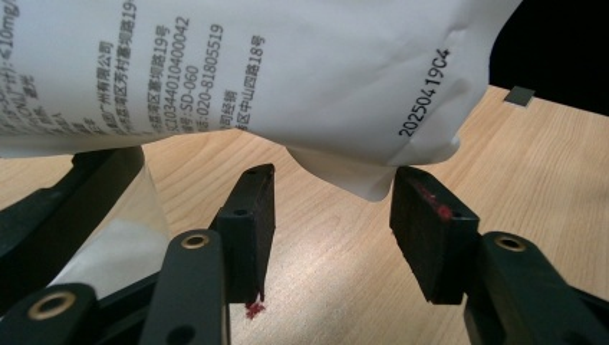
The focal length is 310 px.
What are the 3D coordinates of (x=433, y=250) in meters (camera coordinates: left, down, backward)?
(-0.031, 0.019, -0.074)

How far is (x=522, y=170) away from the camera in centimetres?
22.9

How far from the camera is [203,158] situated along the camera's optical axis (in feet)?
0.741

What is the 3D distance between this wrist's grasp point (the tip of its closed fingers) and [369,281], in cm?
6.4

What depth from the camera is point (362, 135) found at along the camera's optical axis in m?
0.074

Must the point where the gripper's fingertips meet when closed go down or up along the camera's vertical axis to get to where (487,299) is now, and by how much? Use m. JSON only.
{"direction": "down", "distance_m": 0.019}

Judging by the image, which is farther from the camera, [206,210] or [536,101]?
[536,101]

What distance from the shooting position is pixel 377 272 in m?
0.156

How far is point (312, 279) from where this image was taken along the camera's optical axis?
152 millimetres

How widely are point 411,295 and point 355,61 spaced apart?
0.122 m

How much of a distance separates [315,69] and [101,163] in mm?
59

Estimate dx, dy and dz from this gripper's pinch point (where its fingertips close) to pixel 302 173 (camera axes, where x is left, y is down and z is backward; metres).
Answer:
(0.011, -0.007, -0.103)

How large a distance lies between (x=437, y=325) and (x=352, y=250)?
0.168 ft

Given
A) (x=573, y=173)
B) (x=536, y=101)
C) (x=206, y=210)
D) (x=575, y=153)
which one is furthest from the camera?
(x=536, y=101)

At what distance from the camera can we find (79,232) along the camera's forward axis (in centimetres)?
7.8

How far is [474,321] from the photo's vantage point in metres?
0.067

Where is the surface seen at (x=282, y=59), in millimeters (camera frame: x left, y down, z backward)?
(5, -23, -64)

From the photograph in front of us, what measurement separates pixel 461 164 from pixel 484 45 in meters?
0.181

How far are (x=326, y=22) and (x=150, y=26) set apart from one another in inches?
1.38

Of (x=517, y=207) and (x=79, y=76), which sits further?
(x=517, y=207)

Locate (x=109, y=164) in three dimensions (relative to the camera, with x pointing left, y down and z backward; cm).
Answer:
(5.1, -0.2, -8.1)

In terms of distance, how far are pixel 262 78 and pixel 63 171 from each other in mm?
213

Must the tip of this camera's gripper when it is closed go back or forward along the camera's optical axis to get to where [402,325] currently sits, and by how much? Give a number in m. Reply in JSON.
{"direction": "forward", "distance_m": 0.022}

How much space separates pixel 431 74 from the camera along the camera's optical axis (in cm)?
6.8

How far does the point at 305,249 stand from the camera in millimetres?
166

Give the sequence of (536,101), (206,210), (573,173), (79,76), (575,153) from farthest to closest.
(536,101), (575,153), (573,173), (206,210), (79,76)
